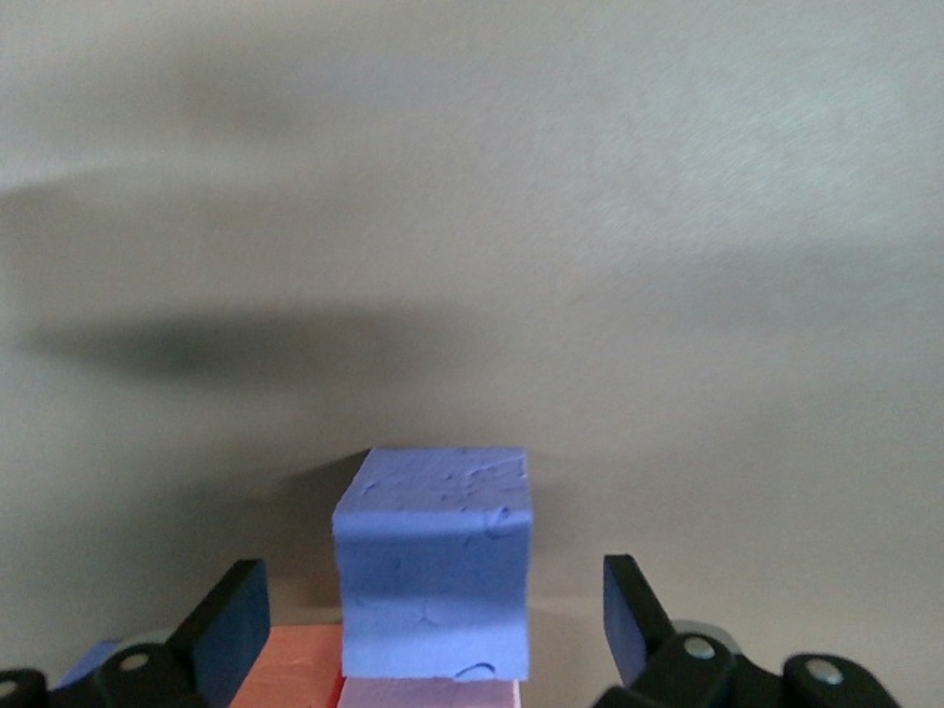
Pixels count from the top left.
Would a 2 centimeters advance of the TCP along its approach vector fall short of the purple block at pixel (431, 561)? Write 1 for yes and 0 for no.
0

